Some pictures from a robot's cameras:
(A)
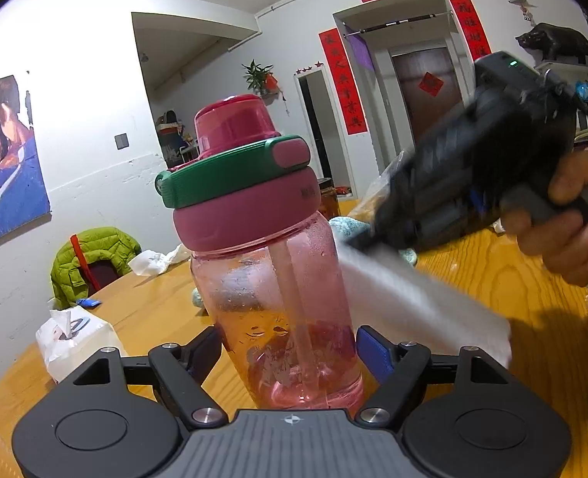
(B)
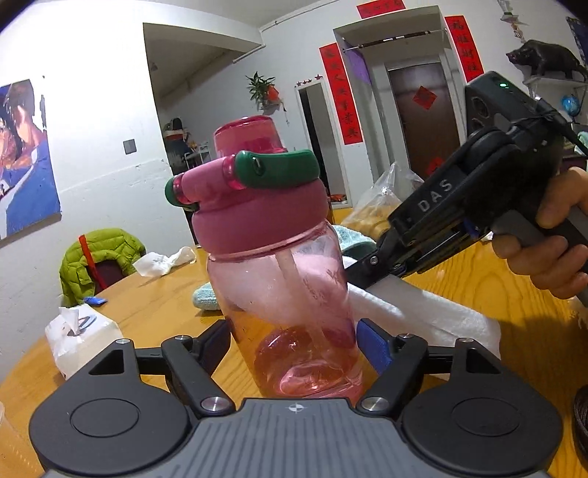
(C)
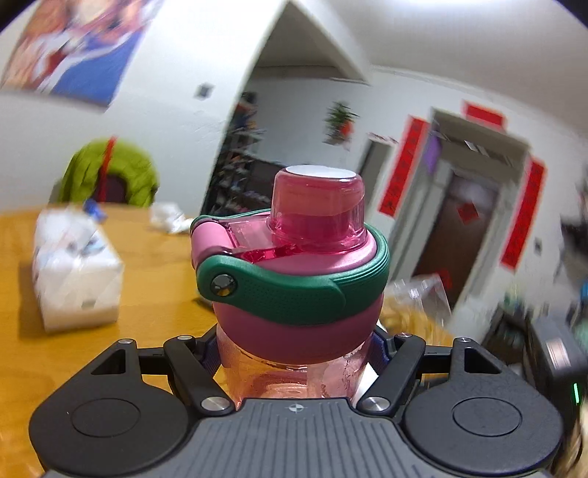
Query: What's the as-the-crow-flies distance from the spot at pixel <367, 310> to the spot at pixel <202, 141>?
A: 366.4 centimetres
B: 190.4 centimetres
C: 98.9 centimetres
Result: B
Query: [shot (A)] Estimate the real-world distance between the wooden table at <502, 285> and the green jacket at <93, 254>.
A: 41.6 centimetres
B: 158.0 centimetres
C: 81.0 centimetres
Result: B
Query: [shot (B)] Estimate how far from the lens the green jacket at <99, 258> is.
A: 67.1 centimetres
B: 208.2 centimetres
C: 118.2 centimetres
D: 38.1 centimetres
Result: C
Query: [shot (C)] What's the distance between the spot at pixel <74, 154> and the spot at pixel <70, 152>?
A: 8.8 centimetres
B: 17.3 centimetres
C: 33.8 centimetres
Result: A
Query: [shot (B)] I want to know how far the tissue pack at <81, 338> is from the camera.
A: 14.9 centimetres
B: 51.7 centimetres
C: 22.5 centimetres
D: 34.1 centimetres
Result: C
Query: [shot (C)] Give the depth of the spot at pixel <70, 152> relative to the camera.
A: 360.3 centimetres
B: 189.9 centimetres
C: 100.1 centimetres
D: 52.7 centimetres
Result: C
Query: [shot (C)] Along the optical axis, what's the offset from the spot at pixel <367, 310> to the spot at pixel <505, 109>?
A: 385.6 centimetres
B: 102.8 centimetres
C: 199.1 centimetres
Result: C
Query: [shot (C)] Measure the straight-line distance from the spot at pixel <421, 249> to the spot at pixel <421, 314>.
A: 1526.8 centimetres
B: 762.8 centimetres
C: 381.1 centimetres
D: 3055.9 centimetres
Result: C
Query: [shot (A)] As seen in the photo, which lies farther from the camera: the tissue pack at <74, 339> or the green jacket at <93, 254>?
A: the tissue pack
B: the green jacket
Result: B
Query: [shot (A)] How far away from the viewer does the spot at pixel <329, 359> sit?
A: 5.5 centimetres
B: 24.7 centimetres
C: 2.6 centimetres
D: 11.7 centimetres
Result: D
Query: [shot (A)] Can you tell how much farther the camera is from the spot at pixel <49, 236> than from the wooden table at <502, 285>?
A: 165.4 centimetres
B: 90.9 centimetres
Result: B
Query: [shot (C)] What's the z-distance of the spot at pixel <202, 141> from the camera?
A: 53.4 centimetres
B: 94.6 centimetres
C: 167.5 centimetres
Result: C
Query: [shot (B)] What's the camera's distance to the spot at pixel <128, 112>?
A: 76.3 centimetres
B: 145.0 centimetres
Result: B
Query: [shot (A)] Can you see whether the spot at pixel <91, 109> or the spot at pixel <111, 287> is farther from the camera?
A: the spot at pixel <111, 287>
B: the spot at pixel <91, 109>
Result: B
